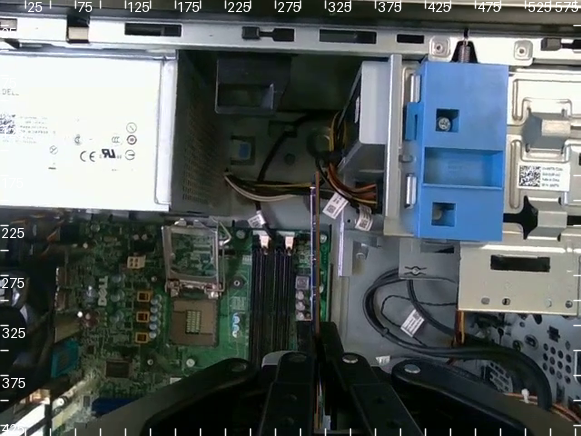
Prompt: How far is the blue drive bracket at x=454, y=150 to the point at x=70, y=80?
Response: 19.1 centimetres

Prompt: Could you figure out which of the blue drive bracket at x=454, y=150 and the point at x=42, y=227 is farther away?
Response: The point at x=42, y=227

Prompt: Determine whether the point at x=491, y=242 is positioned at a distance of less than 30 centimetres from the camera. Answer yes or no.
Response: Yes

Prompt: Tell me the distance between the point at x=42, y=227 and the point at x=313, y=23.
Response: 24.6 centimetres

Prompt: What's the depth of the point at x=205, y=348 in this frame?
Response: 32.1 centimetres

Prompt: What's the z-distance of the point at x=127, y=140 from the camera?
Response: 17.8 centimetres

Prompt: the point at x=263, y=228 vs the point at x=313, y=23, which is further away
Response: The point at x=263, y=228

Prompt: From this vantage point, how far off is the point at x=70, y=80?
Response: 17.9 centimetres

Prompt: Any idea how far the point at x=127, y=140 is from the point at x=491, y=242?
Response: 18.6 centimetres

